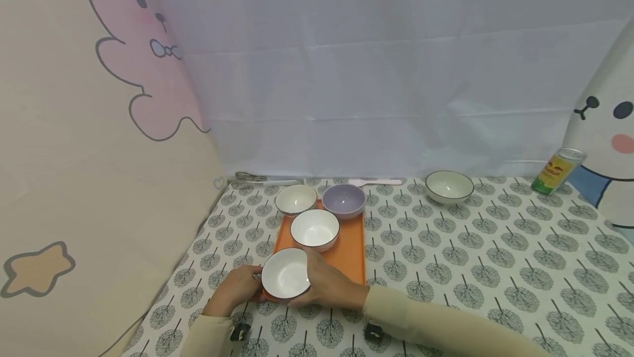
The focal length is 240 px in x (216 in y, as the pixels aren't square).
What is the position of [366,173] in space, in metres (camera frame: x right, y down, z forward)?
(0.148, -0.018, 0.733)

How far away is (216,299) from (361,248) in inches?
12.41

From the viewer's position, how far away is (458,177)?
61.6 cm

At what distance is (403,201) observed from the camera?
651 millimetres

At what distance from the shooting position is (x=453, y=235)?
549mm

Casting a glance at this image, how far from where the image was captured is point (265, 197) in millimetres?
732

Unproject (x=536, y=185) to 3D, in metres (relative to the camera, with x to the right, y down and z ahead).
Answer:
(0.563, 0.022, 0.610)

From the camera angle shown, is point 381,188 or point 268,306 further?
point 381,188

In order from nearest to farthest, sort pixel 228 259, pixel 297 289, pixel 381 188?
pixel 297 289 < pixel 228 259 < pixel 381 188

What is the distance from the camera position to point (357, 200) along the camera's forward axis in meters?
0.614

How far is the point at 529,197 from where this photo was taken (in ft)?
1.976

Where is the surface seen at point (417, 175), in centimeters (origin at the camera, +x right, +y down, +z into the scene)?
(29.8, -0.8, 70.8)

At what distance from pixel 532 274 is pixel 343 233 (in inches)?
15.15

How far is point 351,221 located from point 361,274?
0.486 feet

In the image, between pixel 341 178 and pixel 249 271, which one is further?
pixel 341 178

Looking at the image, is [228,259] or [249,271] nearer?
[249,271]

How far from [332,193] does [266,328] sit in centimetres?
35.4

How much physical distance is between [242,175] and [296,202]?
0.264 meters

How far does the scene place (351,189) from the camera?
624 mm

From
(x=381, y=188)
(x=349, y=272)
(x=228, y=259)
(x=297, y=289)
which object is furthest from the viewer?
(x=381, y=188)

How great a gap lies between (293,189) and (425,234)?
35.5 cm

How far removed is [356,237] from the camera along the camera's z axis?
57.5 cm

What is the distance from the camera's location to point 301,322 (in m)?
0.454
